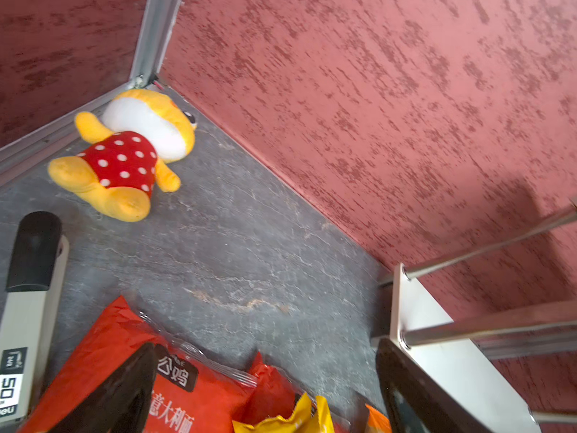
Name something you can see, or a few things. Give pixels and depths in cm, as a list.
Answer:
- yellow plush toy (125, 157): 26.0 cm
- red curly-pasta bag (192, 405): 21.2 cm
- grey marbled worktop (241, 262): 37.7 cm

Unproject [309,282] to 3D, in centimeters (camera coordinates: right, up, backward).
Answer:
(3.6, -11.3, -45.5)

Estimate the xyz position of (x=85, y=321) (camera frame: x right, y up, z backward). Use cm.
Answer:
(-20.1, -9.7, -22.3)

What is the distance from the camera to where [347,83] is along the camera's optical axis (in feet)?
1.40

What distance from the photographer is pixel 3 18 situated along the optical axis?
0.658 feet

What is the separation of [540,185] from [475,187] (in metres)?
0.09

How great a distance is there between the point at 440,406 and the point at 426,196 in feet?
1.77

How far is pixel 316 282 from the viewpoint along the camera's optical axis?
46.8cm

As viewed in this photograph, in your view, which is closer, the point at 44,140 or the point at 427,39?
the point at 44,140

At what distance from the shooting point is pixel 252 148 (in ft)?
1.79

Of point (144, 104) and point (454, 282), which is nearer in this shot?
point (144, 104)

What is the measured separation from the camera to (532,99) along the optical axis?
0.40m

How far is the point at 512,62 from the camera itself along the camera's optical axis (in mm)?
372

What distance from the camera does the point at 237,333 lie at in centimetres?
32.2

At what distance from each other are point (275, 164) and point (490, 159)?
399mm

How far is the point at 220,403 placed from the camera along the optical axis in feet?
0.76

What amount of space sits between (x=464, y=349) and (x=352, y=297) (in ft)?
0.95

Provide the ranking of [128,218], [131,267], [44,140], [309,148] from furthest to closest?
[309,148] → [44,140] → [131,267] → [128,218]
